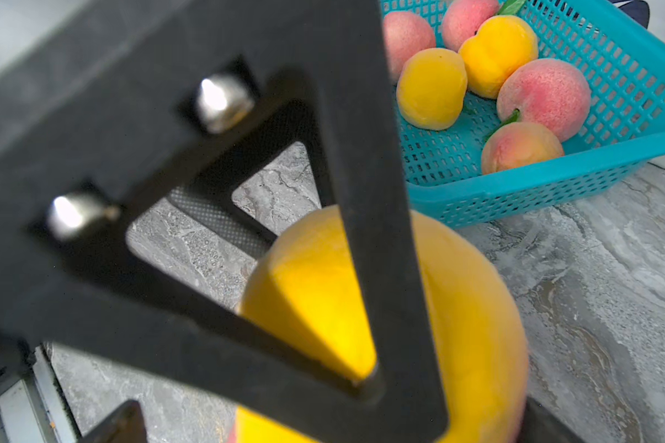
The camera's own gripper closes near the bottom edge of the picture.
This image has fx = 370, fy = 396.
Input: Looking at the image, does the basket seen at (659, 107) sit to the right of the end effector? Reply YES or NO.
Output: YES
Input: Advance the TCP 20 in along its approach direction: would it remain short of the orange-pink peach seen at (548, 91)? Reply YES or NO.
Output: NO
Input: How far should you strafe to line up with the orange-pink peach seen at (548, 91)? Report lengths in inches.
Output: 7.6 in right, approximately.
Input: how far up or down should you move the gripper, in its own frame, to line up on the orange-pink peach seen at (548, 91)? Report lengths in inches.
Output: Move the gripper 1.1 in up.
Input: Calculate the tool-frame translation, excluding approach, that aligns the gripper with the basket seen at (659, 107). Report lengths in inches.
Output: It's 10.4 in right and 0.9 in up.
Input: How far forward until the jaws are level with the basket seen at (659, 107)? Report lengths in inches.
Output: 9.6 in in the pointing direction.
